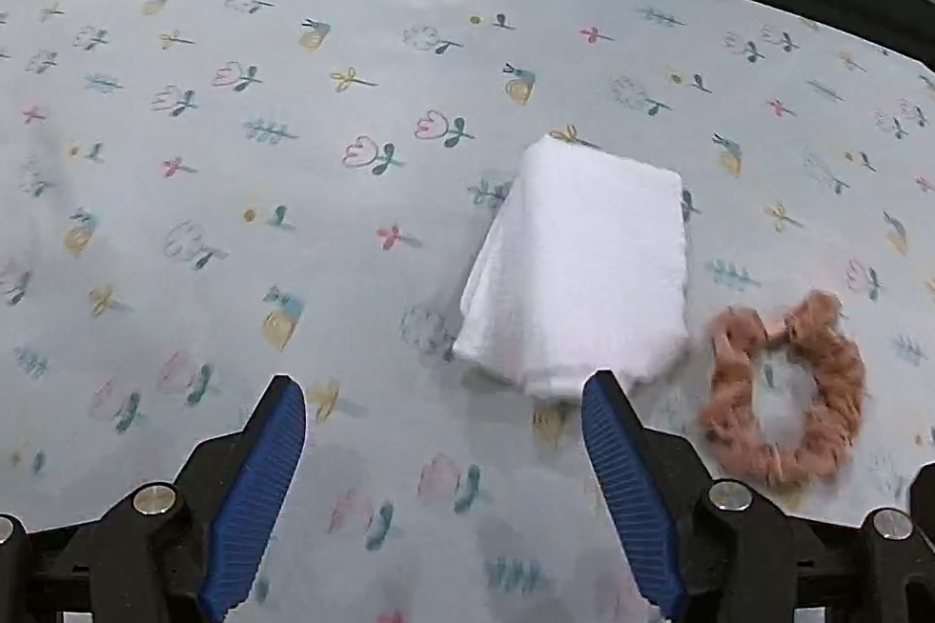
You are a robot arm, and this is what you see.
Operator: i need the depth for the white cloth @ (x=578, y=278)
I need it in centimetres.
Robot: 18 cm
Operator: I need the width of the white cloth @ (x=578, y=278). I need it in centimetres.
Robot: 7 cm
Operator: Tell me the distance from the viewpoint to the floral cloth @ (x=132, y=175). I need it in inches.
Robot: 9 in
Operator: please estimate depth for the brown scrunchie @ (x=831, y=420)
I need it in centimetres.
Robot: 17 cm
